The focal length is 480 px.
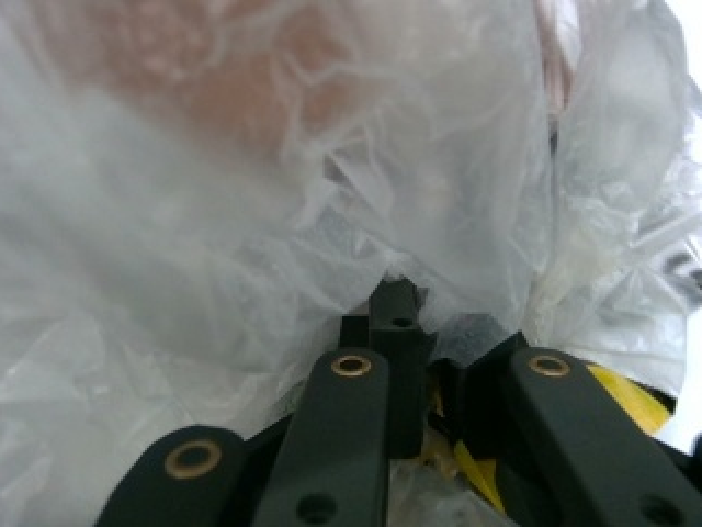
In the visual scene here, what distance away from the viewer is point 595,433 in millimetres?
61

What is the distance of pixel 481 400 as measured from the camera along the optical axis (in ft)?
0.278

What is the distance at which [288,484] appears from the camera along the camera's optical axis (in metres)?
0.055

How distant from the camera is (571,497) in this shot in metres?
0.054

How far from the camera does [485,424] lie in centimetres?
8.5

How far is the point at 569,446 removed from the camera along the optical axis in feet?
0.192

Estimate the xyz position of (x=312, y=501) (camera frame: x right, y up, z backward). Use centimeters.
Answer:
(-0.4, -2.7, -5.4)

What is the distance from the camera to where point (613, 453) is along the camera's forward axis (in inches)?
2.25

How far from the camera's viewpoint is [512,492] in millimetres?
77

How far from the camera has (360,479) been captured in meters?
0.055
